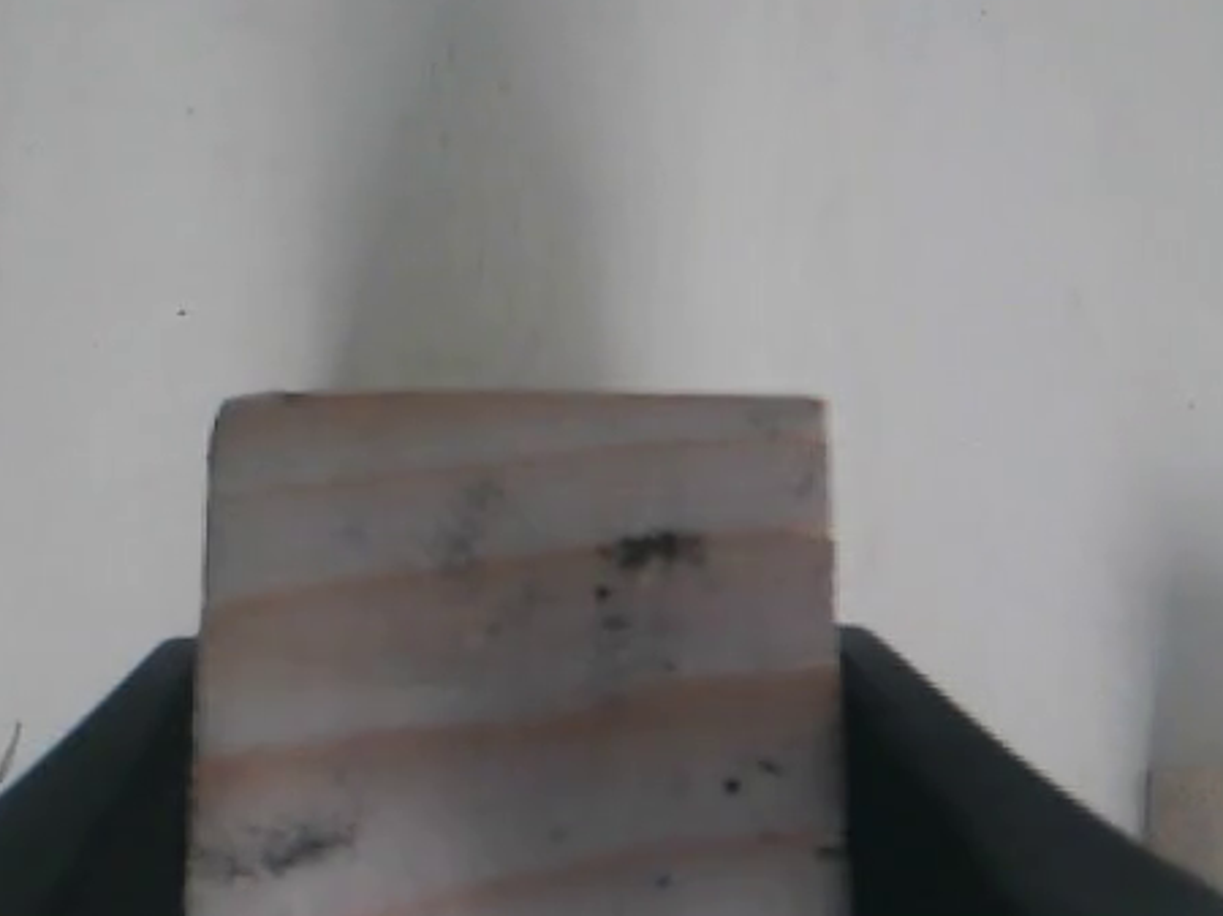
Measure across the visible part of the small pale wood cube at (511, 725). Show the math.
True size ≈ 4.7 cm
Edges: (195, 730), (839, 721)
Size in the image = √((839 - 195)² + (730 - 721)²) = 644 px
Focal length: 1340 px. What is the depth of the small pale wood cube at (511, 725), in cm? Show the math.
Distance from the camera = focal length · true size / size in the image = 1340 · 4.7 / 644 = 9.8 cm
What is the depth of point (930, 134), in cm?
37.1
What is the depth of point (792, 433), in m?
0.105
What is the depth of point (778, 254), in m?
0.358
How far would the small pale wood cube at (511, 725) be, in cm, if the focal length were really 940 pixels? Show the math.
Distance from the camera = focal length · true size / size in the image = 940 · 4.7 / 644 = 6.9 cm
